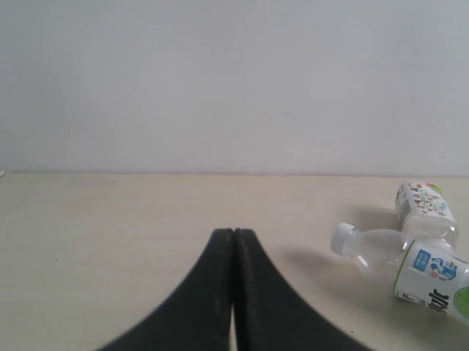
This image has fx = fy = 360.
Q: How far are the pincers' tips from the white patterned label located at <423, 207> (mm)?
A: 422
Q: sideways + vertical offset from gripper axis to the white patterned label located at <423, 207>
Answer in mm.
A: right 241, down 149
